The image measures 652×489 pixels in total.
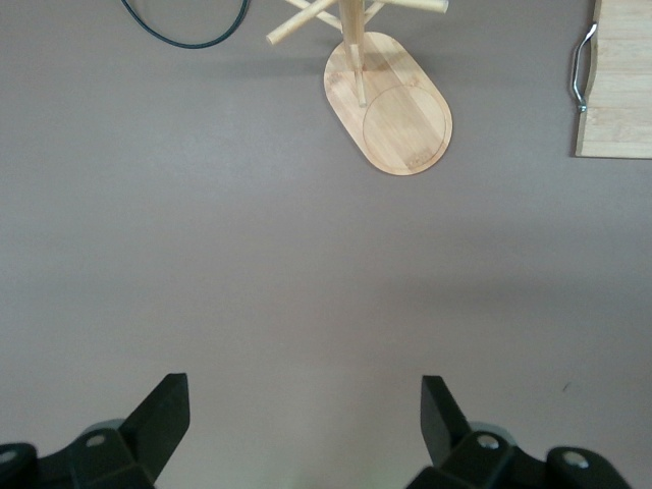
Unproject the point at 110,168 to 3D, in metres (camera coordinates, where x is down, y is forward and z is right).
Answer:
(-0.128, 0.625, -0.349)

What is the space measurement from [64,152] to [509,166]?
0.692 m

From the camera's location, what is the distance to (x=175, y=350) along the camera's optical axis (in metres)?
0.665

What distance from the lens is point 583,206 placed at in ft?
1.900

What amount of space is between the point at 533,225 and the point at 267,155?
415 mm

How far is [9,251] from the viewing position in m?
0.659

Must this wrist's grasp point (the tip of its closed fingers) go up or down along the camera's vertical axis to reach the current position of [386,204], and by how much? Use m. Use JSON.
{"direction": "up", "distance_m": 0.130}

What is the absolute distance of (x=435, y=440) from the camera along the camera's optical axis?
13.0 cm

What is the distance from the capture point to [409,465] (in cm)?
66.4

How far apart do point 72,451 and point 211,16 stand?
0.629 meters

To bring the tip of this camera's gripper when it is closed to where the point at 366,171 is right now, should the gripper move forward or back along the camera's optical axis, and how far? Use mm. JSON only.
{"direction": "forward", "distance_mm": 431}

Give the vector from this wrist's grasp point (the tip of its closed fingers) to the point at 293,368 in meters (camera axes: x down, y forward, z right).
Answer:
(0.135, 0.489, -0.048)

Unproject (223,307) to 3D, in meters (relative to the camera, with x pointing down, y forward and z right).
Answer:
(0.095, 0.646, -0.173)

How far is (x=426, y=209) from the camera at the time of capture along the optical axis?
0.598 metres

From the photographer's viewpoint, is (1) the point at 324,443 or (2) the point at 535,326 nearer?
(2) the point at 535,326

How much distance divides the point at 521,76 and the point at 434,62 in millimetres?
124

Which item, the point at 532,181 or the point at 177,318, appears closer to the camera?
the point at 532,181

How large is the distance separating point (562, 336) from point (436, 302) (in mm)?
204

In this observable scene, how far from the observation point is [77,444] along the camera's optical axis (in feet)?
0.342

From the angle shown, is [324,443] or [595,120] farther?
[324,443]

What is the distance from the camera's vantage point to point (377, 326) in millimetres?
631

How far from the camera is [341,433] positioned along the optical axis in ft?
2.181

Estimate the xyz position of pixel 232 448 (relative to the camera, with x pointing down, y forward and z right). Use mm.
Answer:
(349, 685, -168)

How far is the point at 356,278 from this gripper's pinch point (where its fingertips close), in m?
0.461

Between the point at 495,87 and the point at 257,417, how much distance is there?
643mm
